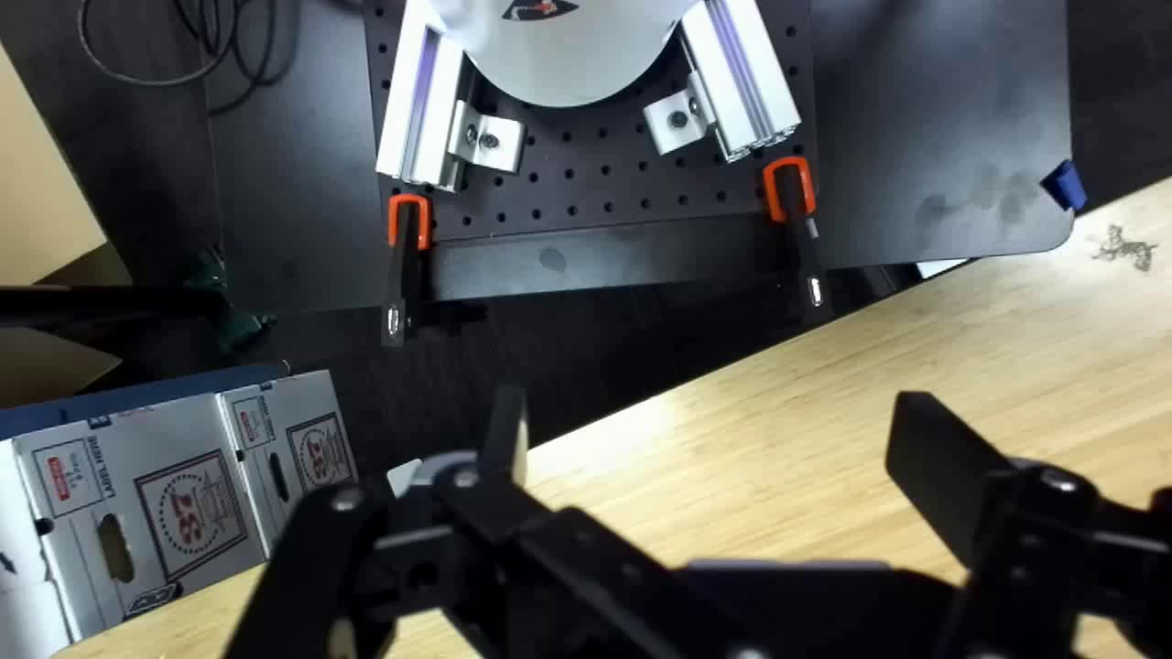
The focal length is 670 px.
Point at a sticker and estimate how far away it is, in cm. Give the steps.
Location: (185, 491)
Endpoints: (176, 464), (208, 560)
Apparent size = sqrt((208 - 176)^2 + (560 - 464)^2) = 101 px
Actual size: about 14.4 cm
Depth = focal length * actual size / apparent size = 670 * 14.4 / 101 = 95.5 cm
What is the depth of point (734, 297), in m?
1.246
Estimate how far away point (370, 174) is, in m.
0.517
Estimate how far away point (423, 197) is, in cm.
49.8
